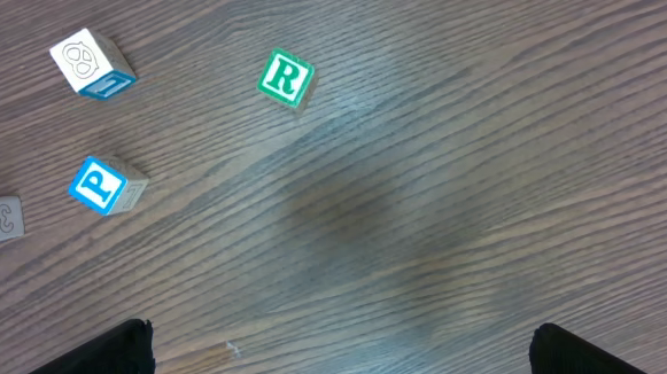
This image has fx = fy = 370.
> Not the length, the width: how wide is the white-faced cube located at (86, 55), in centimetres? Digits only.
3.7
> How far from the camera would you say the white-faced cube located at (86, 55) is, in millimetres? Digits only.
232
